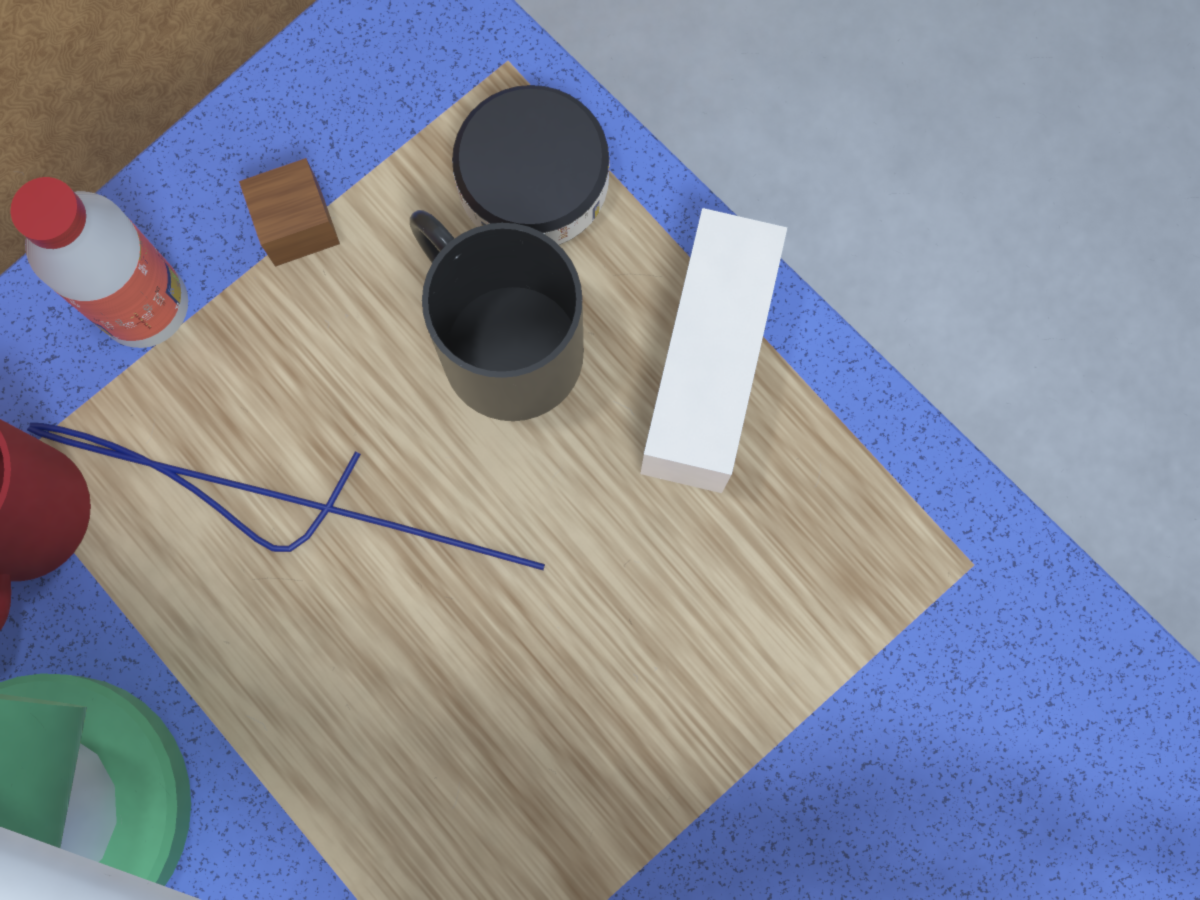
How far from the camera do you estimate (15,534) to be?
0.730m

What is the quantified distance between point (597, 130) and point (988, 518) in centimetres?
29.7

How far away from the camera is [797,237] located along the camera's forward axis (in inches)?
59.57

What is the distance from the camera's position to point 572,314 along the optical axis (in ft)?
2.652

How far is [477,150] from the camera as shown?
32.14 inches

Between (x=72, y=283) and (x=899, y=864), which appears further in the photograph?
(x=899, y=864)

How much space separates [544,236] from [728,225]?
0.105m

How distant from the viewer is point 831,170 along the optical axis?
1.526m

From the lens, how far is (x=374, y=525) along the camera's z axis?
0.814m

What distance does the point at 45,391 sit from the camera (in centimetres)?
82.7

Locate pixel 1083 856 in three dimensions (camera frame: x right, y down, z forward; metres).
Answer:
(0.250, 0.210, 0.784)

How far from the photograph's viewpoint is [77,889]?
1.547 ft

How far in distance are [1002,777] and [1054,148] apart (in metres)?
0.915

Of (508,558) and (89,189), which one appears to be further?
(89,189)

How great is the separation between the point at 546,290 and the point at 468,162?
8.0 cm

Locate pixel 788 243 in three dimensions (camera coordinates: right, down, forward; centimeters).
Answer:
(18.8, -20.6, 151.2)

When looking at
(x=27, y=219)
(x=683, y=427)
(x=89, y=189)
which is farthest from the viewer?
(x=89, y=189)
